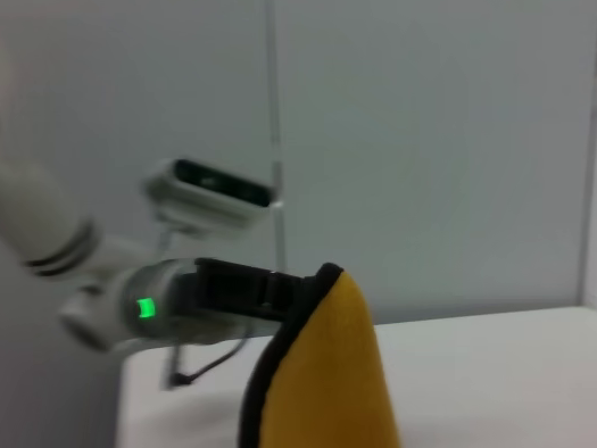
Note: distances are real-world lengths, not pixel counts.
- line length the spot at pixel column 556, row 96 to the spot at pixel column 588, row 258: 8.3 in
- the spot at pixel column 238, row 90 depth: 28.9 in
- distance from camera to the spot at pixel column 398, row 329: 31.7 in
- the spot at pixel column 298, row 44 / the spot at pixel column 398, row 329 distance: 13.5 in
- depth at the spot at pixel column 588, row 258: 33.8 in
